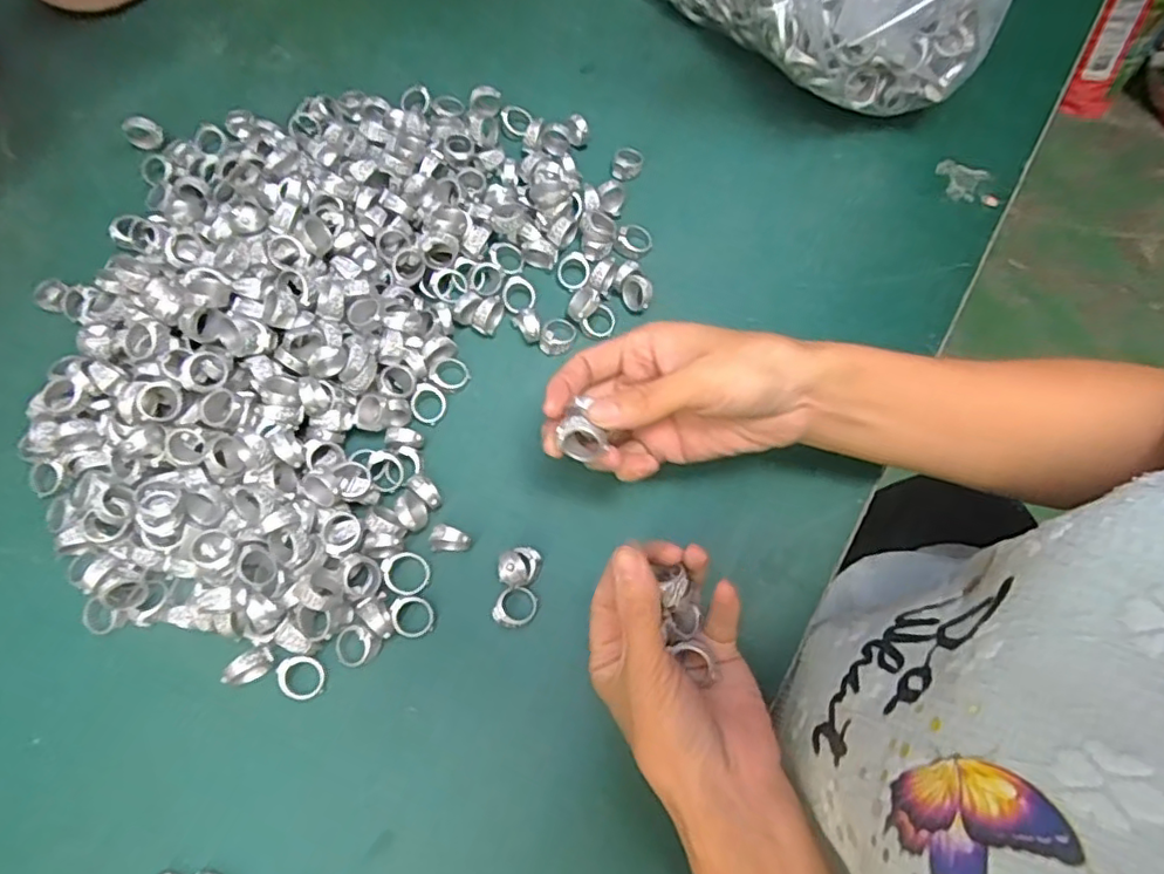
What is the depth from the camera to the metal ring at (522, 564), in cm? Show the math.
Edge pixels: (497, 566), (541, 566)
Real size across the line of sight: about 2.3 cm
Size in the image = 541 - 497 = 44 px
Focal length: about 680 px
Distance = focal length * real size / size in the image = 680 * 2.3 / 44 = 35.5 cm
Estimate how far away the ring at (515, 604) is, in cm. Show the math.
Edge pixels: (493, 607), (538, 607)
Real size across the line of sight: about 2.4 cm
Size in the image = 538 - 493 = 45 px
Distance = focal length * real size / size in the image = 680 * 2.4 / 45 = 36.3 cm
